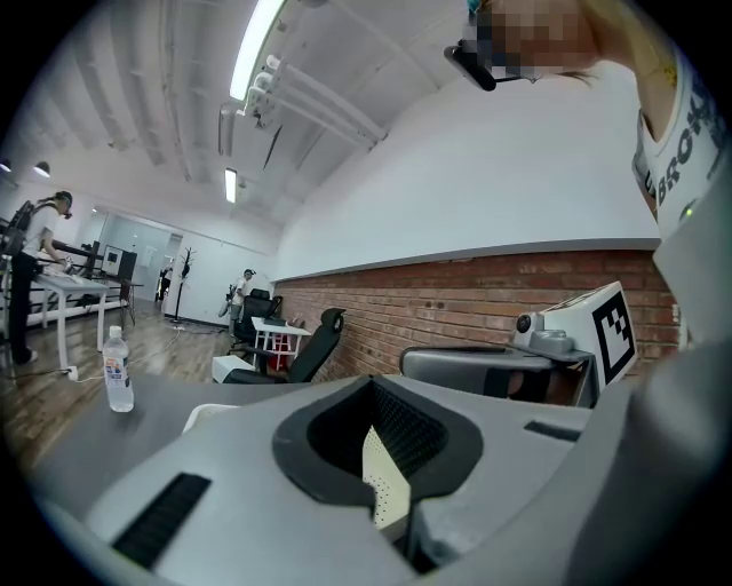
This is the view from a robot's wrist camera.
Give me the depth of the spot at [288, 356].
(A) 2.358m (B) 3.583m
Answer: A
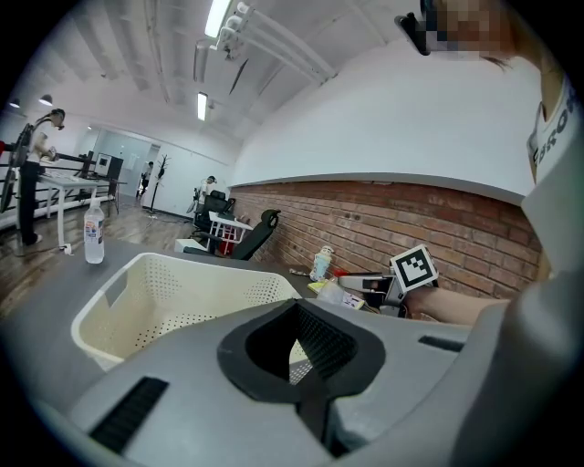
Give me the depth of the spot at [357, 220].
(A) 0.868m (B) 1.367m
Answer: A
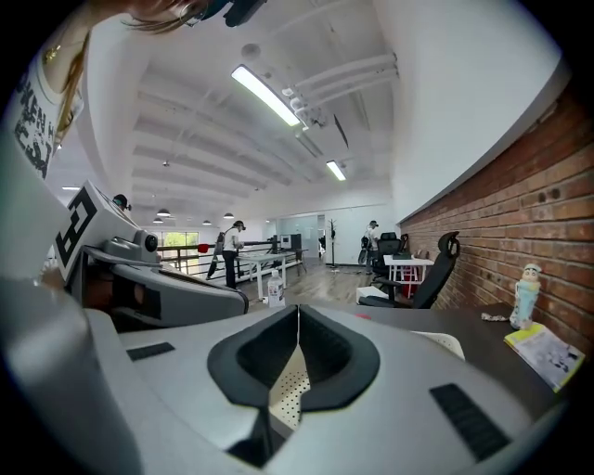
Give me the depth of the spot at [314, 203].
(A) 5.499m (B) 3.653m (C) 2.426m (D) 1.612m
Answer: A
